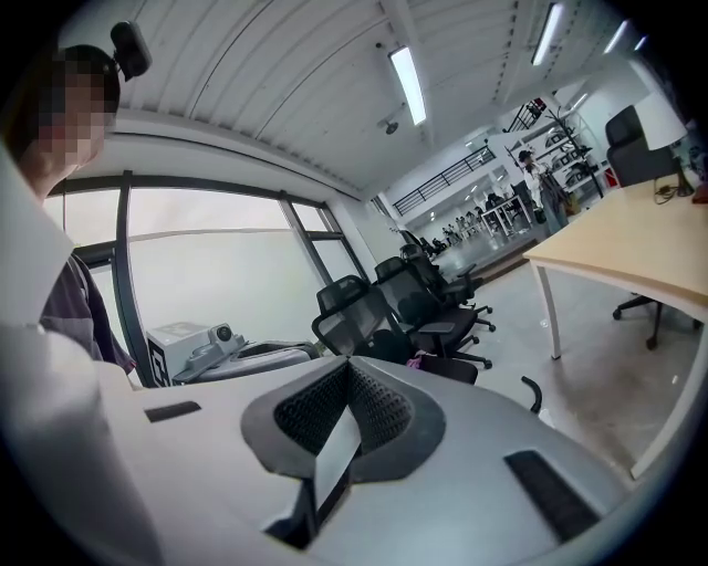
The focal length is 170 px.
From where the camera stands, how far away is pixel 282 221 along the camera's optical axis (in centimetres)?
189.0

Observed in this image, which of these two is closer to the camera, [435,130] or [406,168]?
[435,130]

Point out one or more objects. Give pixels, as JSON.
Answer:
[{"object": "hose", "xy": [538, 397]}]

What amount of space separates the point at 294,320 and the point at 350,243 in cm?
162.5

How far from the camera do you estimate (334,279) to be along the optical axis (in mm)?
2109

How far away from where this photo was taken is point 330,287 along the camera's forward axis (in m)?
1.066

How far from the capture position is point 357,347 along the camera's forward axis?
0.983m

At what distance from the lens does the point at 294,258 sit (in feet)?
5.855

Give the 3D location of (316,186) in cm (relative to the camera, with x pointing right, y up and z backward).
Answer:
(-49.1, 134.1, -225.0)

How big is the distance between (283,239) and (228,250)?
2.113ft

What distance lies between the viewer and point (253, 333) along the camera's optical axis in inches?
44.94

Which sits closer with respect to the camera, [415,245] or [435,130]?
[415,245]

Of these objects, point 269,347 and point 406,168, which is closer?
point 269,347

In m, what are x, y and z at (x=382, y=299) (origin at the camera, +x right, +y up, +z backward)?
(0.217, -0.147, -1.126)

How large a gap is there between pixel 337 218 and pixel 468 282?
2122 millimetres

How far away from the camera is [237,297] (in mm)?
1148

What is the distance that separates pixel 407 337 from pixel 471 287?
91.6 centimetres

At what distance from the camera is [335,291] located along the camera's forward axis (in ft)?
3.495
